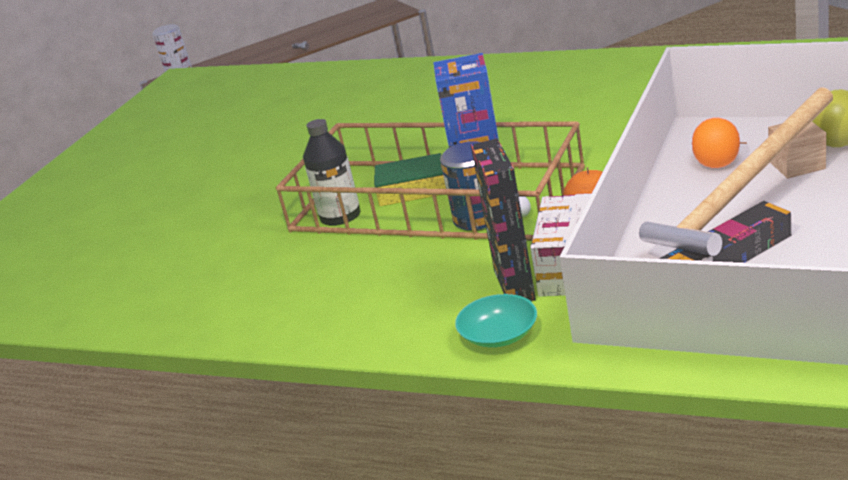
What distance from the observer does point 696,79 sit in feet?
5.562

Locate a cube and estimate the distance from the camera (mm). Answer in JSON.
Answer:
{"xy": [802, 152], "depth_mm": 1498}

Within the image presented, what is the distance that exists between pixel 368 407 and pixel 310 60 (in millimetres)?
1597

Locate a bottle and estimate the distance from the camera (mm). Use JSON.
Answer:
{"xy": [329, 173], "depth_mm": 1608}

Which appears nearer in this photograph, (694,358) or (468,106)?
(694,358)

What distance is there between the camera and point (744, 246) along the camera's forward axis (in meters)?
1.347

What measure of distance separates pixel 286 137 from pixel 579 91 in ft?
1.736

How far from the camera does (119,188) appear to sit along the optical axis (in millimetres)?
1922

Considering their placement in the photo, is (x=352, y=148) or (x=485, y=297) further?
(x=352, y=148)

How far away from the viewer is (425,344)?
4.412 feet

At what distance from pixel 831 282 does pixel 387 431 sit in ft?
5.497

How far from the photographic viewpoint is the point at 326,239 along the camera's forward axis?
162.1 centimetres

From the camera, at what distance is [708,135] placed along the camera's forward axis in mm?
1537

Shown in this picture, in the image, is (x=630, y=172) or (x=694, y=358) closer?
(x=694, y=358)

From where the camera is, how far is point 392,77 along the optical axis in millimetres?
2130

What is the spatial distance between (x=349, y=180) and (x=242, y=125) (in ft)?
1.657

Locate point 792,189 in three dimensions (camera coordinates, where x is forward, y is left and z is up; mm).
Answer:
(1488, -501, 69)

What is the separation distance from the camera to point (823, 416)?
1128mm

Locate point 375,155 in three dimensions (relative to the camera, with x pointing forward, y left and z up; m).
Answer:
(1.839, 0.082, 0.142)
